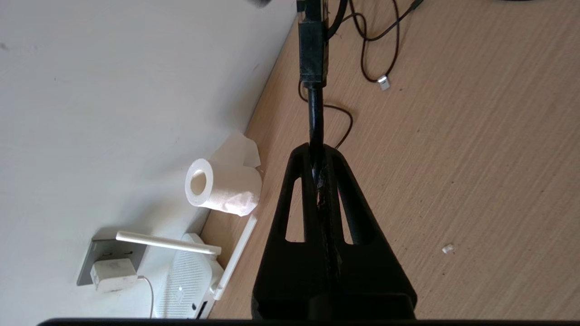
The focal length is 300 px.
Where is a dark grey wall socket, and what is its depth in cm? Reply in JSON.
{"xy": [102, 253], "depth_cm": 47.6}
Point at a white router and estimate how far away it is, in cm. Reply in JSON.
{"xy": [187, 281], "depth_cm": 53.8}
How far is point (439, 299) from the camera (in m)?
0.300
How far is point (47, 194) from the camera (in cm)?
39.5
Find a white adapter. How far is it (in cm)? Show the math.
Location: (113, 275)
Endpoints: (111, 259), (117, 290)
Span in pixels = √((117 - 111)² + (290 - 259)²) = 32 px
Physical span ≈ 5.1 cm
Depth = focal length × physical span / span in pixels = 300 × 5.1 / 32 = 47.8 cm
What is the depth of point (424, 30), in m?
0.352
